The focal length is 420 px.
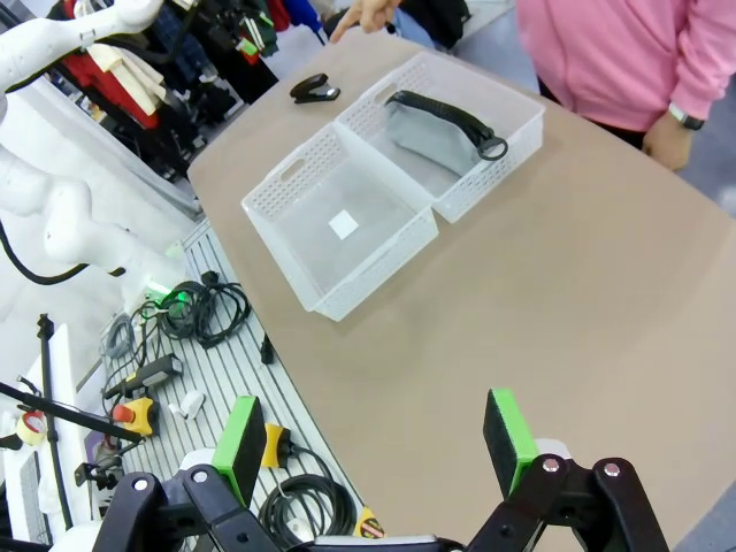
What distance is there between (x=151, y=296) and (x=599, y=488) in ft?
3.41

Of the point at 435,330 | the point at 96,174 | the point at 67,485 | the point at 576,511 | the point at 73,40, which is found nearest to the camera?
the point at 576,511

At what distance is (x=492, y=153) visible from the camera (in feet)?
1.66

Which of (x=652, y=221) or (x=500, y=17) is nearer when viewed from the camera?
(x=652, y=221)

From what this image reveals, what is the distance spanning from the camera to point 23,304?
145.7cm

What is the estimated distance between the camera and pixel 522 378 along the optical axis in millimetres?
448

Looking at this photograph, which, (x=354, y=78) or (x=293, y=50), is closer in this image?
(x=354, y=78)

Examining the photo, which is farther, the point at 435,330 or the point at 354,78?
the point at 354,78

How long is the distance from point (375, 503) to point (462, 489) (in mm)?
107

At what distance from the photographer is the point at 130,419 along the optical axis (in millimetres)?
786

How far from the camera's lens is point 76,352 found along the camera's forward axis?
1.81 meters

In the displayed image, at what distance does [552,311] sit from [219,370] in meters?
0.67

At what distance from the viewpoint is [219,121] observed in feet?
10.51

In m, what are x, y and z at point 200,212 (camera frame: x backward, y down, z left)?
(-2.526, -0.467, 1.081)

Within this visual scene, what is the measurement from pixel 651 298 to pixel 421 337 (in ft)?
0.96

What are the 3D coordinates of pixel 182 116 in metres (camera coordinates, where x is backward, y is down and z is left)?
(-2.815, -1.289, 1.428)

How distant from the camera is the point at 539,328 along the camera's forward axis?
0.46 m

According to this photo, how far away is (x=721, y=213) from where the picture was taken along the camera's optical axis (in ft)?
1.32

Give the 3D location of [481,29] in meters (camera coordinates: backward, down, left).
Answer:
(-2.192, -1.583, -0.700)

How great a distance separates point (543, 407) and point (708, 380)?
0.20 m

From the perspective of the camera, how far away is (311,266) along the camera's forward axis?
65.7 cm

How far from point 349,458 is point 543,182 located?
455 millimetres

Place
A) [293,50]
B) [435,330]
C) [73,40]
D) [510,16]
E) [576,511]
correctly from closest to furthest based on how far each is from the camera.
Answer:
[576,511]
[435,330]
[73,40]
[510,16]
[293,50]
